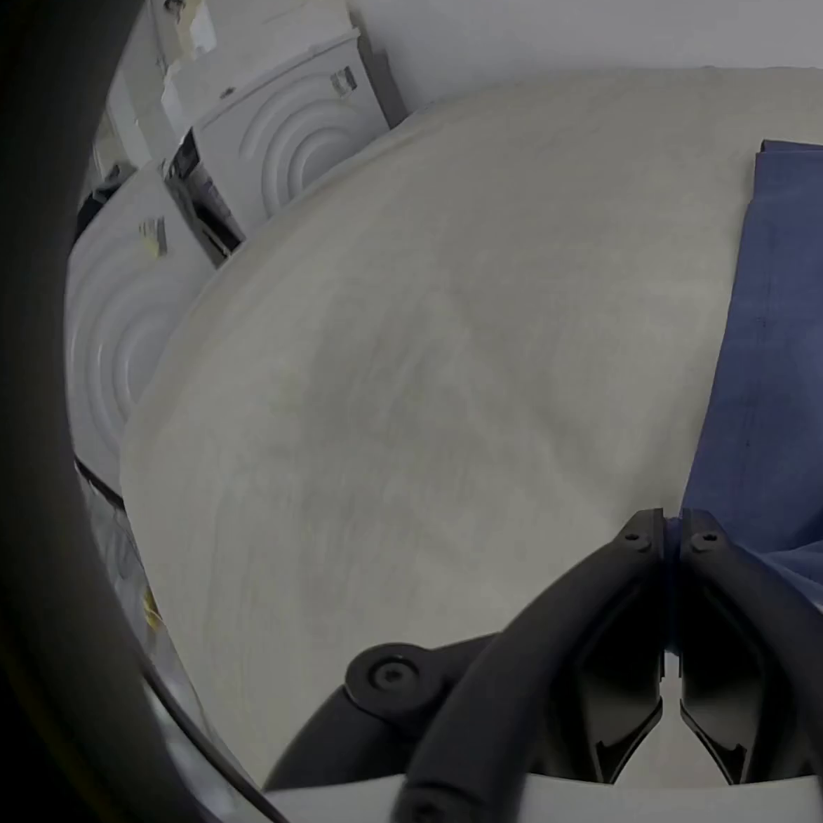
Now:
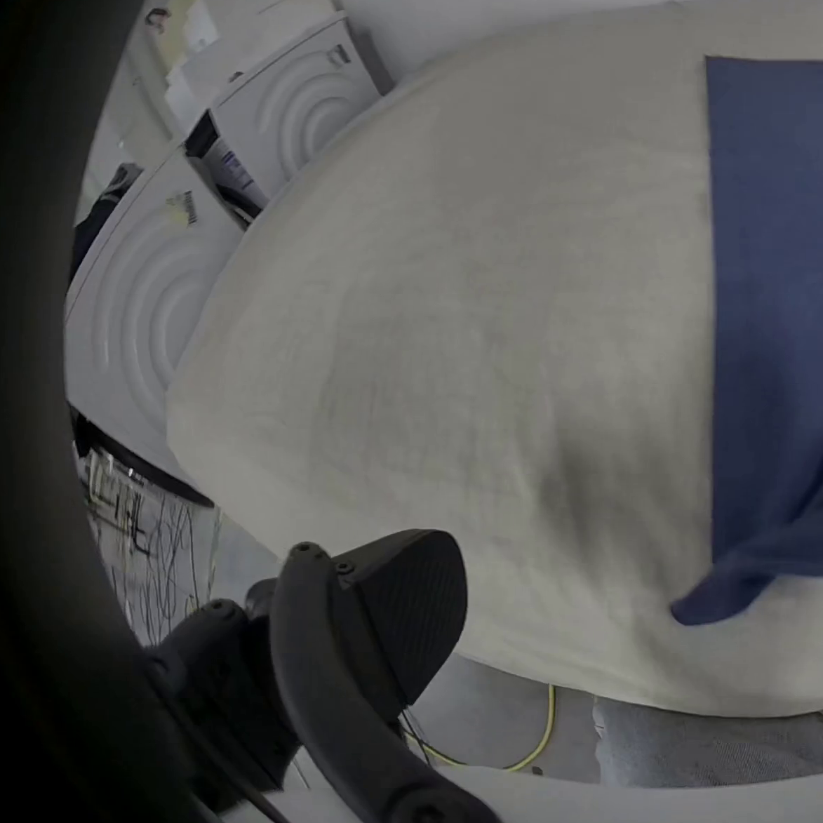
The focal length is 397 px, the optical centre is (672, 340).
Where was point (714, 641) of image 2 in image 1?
out of view
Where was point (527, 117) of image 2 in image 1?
[447, 268]
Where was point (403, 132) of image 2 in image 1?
[351, 218]
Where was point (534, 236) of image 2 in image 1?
[372, 588]
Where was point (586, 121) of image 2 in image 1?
[503, 318]
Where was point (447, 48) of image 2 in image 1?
[465, 85]
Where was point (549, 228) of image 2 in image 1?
[390, 585]
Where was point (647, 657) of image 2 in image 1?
out of view
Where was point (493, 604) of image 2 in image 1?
out of view
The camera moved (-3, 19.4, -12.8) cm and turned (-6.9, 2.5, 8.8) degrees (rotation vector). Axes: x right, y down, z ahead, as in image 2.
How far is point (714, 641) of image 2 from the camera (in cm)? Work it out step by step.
Same point in image 1: out of view, so can't triangulate
Depth ≈ 12.8 cm
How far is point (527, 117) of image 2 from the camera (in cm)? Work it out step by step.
Same point in image 1: (447, 268)
Lens distortion: too large to triangulate
Depth ≈ 38.9 cm
